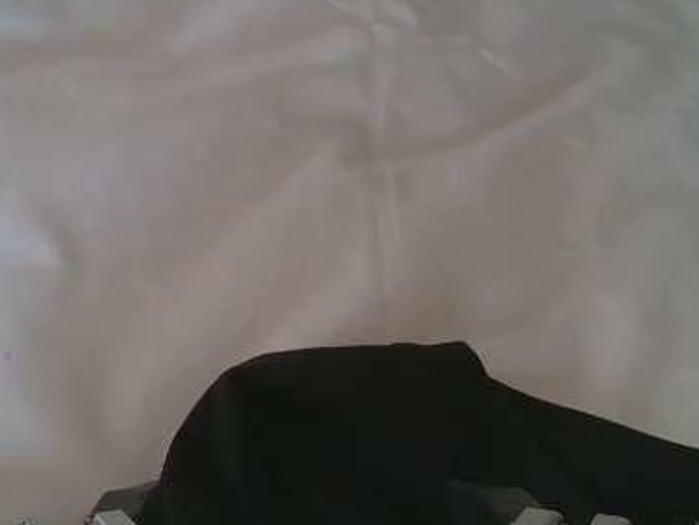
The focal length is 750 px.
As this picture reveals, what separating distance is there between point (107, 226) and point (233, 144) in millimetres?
89

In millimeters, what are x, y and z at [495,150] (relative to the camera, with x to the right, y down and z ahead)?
(80, -61, 435)

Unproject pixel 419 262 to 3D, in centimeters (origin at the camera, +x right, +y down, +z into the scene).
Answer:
(2.9, 0.0, 32.1)

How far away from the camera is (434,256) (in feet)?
1.081

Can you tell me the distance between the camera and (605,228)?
0.408 m

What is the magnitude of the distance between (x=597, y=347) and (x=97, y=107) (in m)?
0.237

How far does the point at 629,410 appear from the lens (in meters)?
0.298

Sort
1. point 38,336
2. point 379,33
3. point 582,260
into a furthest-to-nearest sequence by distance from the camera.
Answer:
point 379,33 > point 582,260 > point 38,336

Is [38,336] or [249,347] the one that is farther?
[249,347]

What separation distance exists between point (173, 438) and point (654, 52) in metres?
0.623

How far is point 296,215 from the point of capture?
31.4 cm

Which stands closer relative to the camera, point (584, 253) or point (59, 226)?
point (59, 226)

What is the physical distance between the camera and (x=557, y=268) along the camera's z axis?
36.0 cm

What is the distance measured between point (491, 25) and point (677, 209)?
226mm

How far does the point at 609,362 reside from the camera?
0.316 m

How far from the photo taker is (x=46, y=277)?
0.239 m

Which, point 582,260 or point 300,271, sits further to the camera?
point 582,260

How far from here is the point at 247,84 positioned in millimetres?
388

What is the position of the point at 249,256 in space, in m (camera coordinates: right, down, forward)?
(-0.038, -0.002, 0.284)

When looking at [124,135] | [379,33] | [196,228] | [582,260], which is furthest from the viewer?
[379,33]

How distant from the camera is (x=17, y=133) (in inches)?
11.34

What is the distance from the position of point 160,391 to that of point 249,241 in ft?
0.280

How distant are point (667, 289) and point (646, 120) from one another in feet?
0.693
